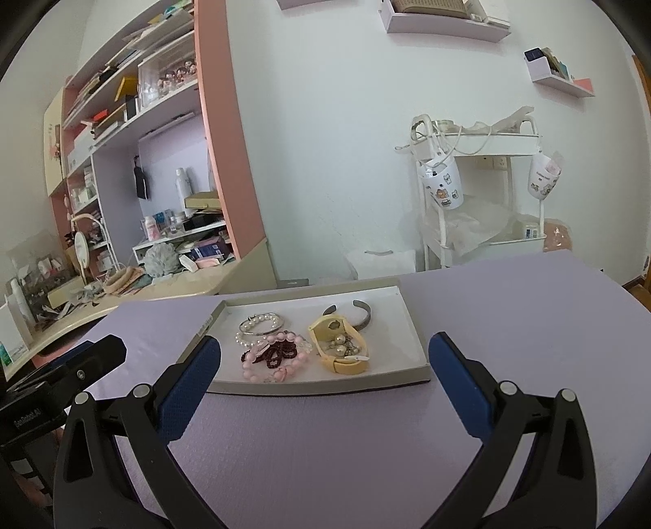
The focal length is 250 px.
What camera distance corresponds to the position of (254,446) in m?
0.173

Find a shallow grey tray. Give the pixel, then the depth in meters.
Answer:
(419, 358), 0.238 meters

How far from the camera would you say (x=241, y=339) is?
0.327 m

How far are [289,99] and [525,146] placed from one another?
757 mm

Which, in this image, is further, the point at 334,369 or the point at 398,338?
the point at 398,338

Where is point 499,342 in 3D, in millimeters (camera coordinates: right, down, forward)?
(201, 89, 228)

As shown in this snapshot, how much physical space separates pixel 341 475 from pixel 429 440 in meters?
0.076

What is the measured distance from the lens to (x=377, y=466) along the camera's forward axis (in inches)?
5.66

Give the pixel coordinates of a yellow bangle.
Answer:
(348, 367)

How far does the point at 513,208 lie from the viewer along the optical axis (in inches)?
29.35

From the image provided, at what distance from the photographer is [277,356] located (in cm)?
28.9

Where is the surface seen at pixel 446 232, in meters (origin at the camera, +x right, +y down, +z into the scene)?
(0.316, -0.083, 0.597)

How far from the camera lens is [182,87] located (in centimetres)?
51.4

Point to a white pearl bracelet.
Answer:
(261,328)

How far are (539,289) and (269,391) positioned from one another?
16.02 inches

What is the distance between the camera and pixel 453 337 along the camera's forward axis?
0.260 meters

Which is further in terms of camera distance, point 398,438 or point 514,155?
point 514,155

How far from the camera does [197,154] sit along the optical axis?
31.74 inches

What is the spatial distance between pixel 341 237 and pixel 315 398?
0.734m

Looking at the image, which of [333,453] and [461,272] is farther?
[461,272]

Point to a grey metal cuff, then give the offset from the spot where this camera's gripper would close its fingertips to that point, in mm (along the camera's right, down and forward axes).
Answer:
[360,315], offset (48, 34, 207)

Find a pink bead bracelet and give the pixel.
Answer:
(271, 362)
